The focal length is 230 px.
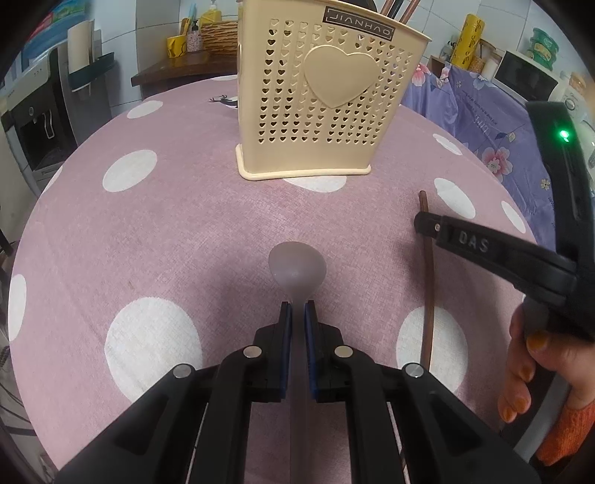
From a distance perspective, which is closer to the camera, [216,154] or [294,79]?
[294,79]

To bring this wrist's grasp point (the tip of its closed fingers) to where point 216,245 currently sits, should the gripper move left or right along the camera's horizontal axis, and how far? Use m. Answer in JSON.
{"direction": "left", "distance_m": 0.054}

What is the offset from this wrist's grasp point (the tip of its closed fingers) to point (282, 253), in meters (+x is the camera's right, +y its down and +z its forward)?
(-0.010, -0.032, 0.018)

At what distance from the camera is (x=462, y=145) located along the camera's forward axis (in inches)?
14.51

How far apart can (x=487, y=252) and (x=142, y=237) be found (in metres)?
0.21

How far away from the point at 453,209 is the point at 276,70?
0.746ft

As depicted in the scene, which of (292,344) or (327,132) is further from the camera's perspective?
(327,132)

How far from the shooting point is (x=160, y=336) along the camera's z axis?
106 millimetres

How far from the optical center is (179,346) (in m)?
0.11

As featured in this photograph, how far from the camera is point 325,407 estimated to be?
0.328ft

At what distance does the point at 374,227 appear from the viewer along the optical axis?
17.6 cm

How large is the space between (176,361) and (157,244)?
0.266ft

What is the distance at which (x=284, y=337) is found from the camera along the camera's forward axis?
0.09 m

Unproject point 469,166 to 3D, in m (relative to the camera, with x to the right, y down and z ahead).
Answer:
(0.310, -0.149, 0.305)

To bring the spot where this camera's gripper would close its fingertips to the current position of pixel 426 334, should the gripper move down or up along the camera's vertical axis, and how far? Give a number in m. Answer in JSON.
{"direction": "down", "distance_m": 0.023}

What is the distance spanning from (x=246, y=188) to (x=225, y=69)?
0.61 meters

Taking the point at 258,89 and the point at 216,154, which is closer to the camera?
the point at 258,89

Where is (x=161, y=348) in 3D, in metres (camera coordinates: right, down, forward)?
(-0.077, 0.056, 0.103)

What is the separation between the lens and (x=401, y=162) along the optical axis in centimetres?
24.6

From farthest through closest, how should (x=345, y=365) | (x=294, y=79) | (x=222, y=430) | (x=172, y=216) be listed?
(x=172, y=216)
(x=294, y=79)
(x=345, y=365)
(x=222, y=430)

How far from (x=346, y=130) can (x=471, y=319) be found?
0.616 feet

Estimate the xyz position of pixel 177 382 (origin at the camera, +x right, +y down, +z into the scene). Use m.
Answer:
(-0.039, 0.043, 0.057)

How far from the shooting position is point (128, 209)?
150 mm

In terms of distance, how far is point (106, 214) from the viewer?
0.14 meters

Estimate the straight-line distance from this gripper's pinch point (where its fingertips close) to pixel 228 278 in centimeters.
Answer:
4.6

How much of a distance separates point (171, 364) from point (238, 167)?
0.16 metres

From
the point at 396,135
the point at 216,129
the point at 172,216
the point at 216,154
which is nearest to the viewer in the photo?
the point at 172,216
